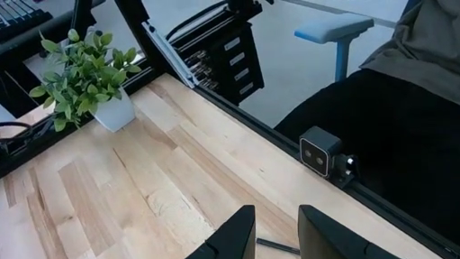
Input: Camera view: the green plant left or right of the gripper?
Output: left
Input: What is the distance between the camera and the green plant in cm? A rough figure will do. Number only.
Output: 44
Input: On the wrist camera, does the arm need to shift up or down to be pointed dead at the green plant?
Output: up
